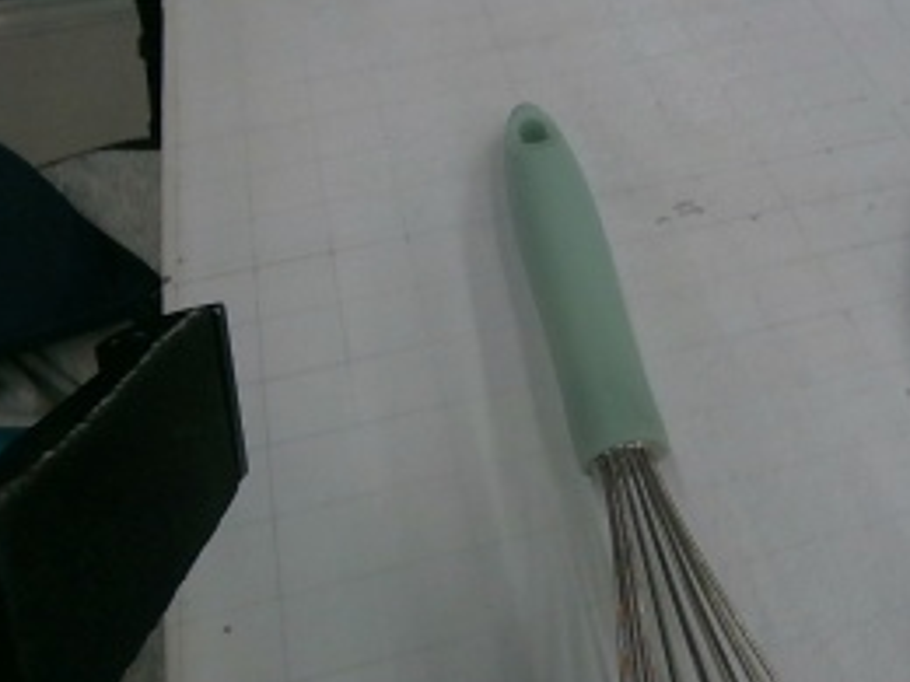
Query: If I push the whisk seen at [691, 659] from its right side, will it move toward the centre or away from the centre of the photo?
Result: toward the centre
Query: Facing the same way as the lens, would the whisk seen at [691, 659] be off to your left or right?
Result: right
